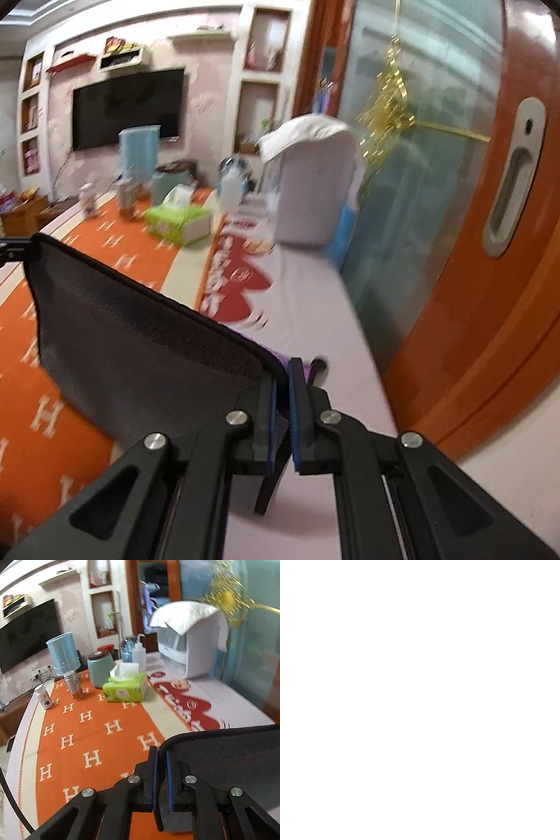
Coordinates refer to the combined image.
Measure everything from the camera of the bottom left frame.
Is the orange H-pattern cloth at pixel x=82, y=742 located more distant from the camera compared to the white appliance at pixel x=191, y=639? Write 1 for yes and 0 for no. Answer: 0
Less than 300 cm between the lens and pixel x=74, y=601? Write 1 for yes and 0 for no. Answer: 1
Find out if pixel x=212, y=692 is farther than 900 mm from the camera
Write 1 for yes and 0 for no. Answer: 0
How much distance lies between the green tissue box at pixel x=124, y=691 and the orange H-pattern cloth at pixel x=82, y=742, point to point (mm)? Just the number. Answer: 203
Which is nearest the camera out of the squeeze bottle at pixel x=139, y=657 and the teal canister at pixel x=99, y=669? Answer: teal canister
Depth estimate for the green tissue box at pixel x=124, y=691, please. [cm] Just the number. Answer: 46.6
